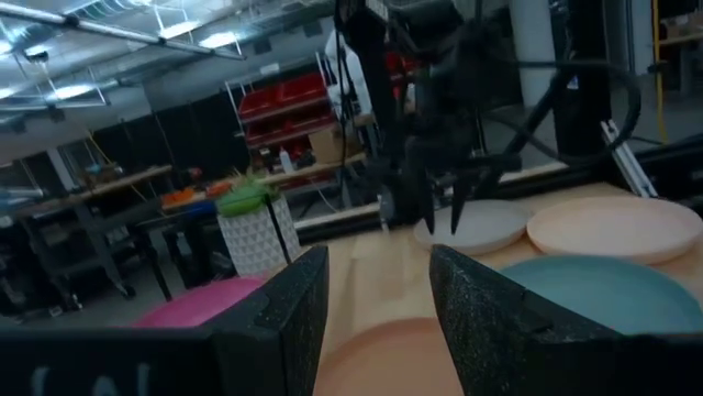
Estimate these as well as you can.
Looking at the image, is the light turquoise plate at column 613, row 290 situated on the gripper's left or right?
Right
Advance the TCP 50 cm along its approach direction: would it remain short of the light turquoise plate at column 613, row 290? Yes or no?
No
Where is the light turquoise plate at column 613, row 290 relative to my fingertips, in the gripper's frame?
Right by 25.8 cm; down by 15.6 cm; forward by 21.6 cm
